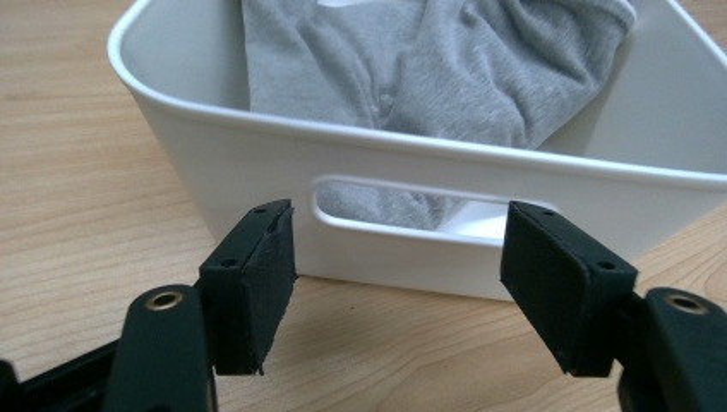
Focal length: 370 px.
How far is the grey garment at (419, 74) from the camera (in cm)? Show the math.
Actual size: about 16.9 cm
Endpoints: (249, 74), (607, 74)
Size in pixels = 607 - 249 = 358 px
Distance = focal length * actual size / size in pixels = 370 * 16.9 / 358 = 17.5 cm
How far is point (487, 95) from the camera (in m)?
0.172
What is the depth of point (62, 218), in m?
0.177
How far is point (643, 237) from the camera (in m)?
0.103
